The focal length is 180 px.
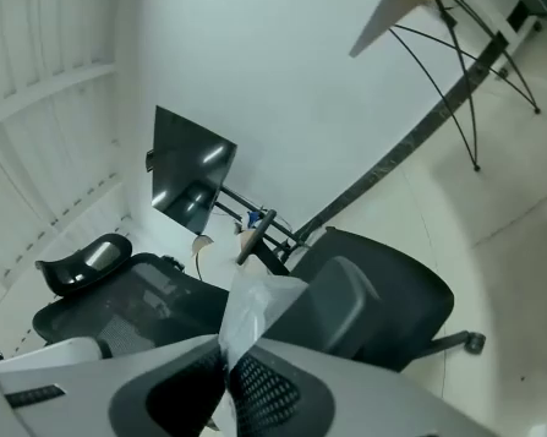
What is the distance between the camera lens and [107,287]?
0.357m

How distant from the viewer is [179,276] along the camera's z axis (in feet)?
1.856

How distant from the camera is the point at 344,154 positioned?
1.328m

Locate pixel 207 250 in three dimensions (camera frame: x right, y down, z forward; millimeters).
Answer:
(-427, 206, 1134)

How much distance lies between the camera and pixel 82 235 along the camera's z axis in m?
1.929

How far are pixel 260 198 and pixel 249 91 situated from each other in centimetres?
94.4

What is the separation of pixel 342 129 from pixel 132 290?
1.448 m

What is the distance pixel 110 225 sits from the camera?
2604 mm

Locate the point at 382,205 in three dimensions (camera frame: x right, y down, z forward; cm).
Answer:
(70.4, -9.5, 116.7)

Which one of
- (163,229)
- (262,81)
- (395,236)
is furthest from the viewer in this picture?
(163,229)

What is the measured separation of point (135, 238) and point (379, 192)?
153.11 inches

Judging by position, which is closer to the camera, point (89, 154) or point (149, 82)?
point (149, 82)

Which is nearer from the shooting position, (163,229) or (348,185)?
(348,185)

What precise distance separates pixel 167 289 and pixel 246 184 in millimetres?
1383

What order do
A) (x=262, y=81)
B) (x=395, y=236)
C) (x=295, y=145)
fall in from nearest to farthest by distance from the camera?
(x=395, y=236)
(x=262, y=81)
(x=295, y=145)

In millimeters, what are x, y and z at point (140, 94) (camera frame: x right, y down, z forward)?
(-1223, -1284, 1354)

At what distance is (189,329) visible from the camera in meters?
0.397

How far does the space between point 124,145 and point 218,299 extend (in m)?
2.461

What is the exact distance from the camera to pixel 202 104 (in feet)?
4.402

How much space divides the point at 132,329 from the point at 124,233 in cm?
368.0

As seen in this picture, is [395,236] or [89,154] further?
[89,154]

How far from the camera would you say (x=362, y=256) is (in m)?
0.451

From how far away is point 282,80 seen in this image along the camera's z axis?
1116mm
